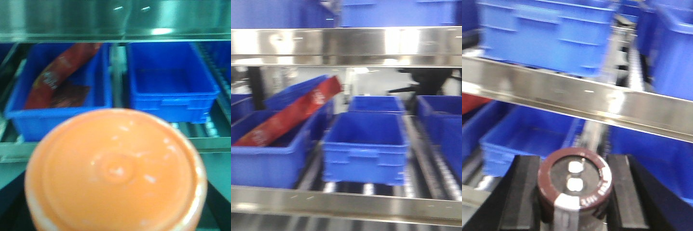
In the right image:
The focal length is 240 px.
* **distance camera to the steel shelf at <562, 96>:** 556 mm
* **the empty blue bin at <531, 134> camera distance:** 1347 mm
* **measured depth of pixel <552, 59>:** 603 mm
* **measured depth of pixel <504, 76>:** 552 mm
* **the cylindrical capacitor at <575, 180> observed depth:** 97 mm
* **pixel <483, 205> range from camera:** 91 mm
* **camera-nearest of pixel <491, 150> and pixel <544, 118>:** pixel <491, 150>
